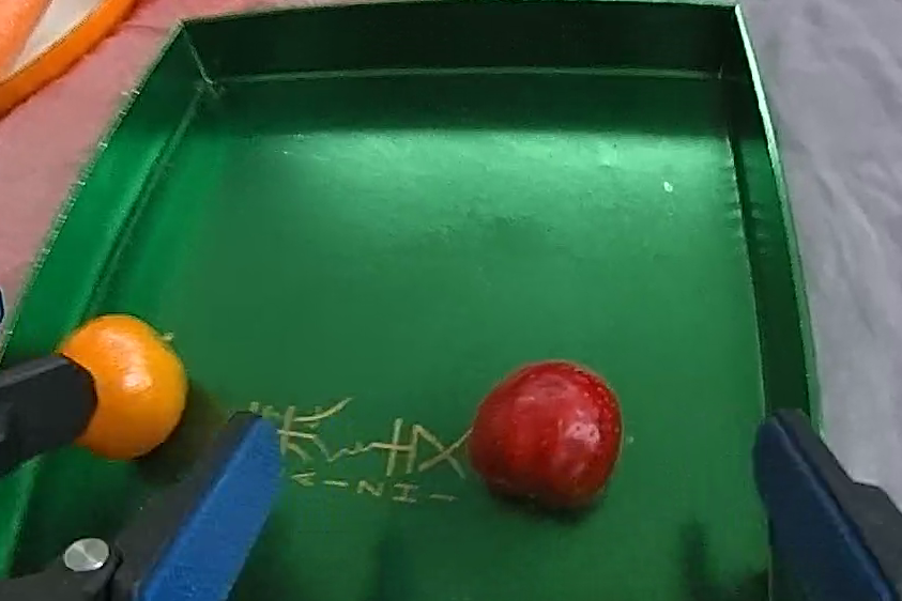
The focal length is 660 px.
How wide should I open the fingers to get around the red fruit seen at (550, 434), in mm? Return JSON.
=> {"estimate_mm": 32}
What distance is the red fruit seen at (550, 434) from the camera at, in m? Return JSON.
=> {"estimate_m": 0.130}
